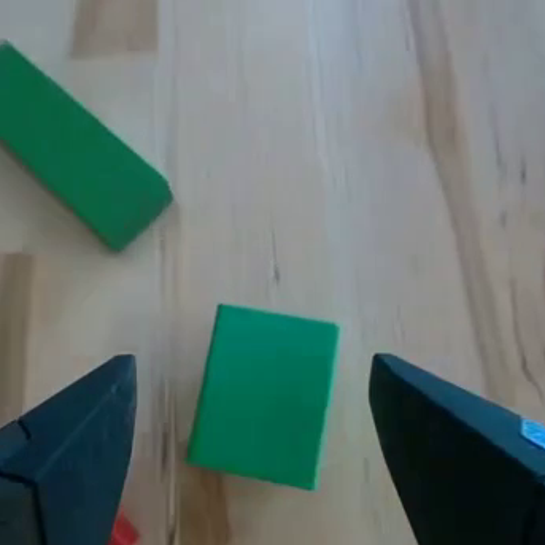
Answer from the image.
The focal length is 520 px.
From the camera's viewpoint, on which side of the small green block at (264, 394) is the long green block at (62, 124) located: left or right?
left
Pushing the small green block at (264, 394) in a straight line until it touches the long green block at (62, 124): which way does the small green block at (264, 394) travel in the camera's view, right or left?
left
